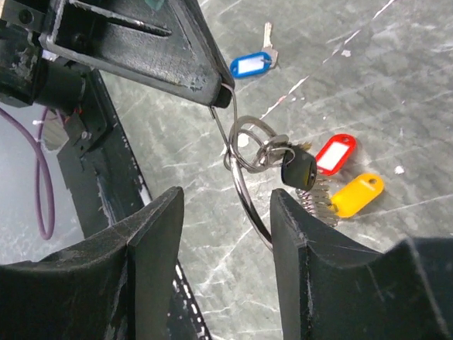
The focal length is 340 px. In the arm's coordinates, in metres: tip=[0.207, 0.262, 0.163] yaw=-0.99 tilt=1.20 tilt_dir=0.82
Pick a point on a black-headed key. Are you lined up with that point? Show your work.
Black-headed key: at (298, 162)
Going straight down, the gripper lands at: (332, 215)
Offset right in the image ≈ 0.018 m (as if seen from straight overhead; perspective puts the point's pixel left of the landing spot)
Offset up in the image ≈ 0.020 m
Image right, in the arm's axes = (cos(yaw), sin(yaw)) = (cos(-0.99), sin(-0.99)) = (0.549, -0.836)
Image up, in the arm's axes = (-sin(yaw), cos(yaw)) = (0.836, 0.549)
Move = offset right × image right + offset up × image up = 0.018 × (0.549, -0.836) + 0.020 × (0.836, 0.549) = (0.027, -0.004) m
Target = tip + move = (0.207, 0.262) + (0.027, -0.004) = (0.234, 0.258) m
Distance to move = √(0.027² + (-0.004)²) = 0.027 m
Lined up (within 0.02 m)? 0.027 ≥ 0.02, so no
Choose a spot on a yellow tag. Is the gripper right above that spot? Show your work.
Yellow tag: at (360, 192)
Going straight down, the gripper lands at: (332, 215)
Offset right in the image ≈ 0.027 m
Offset up in the image ≈ 0.016 m
Image right, in the arm's axes = (cos(yaw), sin(yaw)) = (cos(-0.99), sin(-0.99)) = (0.549, -0.836)
Image up, in the arm's axes = (-sin(yaw), cos(yaw)) = (0.836, 0.549)
Move = offset right × image right + offset up × image up = 0.027 × (0.549, -0.836) + 0.016 × (0.836, 0.549) = (0.028, -0.014) m
Target = tip + move = (0.207, 0.262) + (0.028, -0.014) = (0.235, 0.248) m
Distance to move = √(0.028² + (-0.014)²) = 0.031 m
Lined up (within 0.02 m)? 0.031 ≥ 0.02, so no
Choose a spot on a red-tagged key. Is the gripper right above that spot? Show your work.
Red-tagged key: at (335, 153)
Going straight down, the gripper lands at: (332, 215)
Offset right in the image ≈ 0.011 m
Offset up in the image ≈ 0.046 m
Image right, in the arm's axes = (cos(yaw), sin(yaw)) = (cos(-0.99), sin(-0.99)) = (0.549, -0.836)
Image up, in the arm's axes = (-sin(yaw), cos(yaw)) = (0.836, 0.549)
Move = offset right × image right + offset up × image up = 0.011 × (0.549, -0.836) + 0.046 × (0.836, 0.549) = (0.044, 0.016) m
Target = tip + move = (0.207, 0.262) + (0.044, 0.016) = (0.251, 0.278) m
Distance to move = √(0.044² + 0.016²) = 0.047 m
Lined up (within 0.02 m)? 0.047 ≥ 0.02, so no
